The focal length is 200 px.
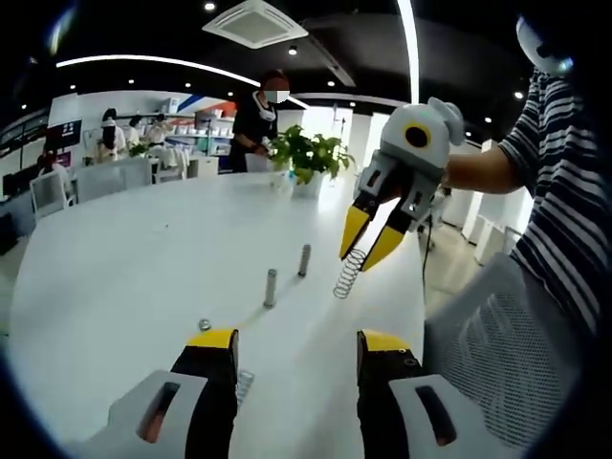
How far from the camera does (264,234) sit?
47.3cm

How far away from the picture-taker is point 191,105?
3668mm

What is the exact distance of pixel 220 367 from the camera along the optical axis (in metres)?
0.07

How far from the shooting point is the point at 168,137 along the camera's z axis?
3342 mm

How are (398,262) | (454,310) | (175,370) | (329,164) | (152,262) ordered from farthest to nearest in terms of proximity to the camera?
(329,164)
(398,262)
(152,262)
(454,310)
(175,370)

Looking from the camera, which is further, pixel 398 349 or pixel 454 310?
pixel 454 310

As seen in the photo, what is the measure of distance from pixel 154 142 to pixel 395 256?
4268 mm

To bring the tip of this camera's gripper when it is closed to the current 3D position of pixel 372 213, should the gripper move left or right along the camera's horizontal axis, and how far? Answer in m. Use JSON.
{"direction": "right", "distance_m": 0.063}

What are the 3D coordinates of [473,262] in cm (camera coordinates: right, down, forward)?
(315.9, 46.7, 273.8)

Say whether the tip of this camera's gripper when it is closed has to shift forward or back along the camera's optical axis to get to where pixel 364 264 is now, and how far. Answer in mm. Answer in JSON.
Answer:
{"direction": "forward", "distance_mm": 52}

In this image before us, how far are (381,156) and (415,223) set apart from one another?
0.276 feet

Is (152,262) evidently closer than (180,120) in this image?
Yes

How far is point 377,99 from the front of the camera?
3.99 metres

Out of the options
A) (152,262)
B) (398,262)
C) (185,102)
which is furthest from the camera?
(185,102)

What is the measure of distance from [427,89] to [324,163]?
4.19 m

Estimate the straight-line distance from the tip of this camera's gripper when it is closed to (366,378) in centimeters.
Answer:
5.2

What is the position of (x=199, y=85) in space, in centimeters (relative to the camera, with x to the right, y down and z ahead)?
(-255.6, -374.3, 346.0)

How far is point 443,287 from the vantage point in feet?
6.38

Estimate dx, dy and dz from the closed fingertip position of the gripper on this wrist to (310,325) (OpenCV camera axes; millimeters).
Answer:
(6, 56, 129)

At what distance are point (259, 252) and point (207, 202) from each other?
0.39 m

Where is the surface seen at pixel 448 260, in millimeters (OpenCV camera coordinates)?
(2350, 379, 2660)

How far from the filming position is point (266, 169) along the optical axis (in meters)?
1.46

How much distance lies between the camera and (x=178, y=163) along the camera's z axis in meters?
2.20

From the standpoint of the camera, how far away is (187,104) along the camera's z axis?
3590 millimetres

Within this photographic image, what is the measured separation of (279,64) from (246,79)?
0.91m

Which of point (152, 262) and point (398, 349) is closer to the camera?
point (398, 349)

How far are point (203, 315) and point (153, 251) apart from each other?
210 millimetres
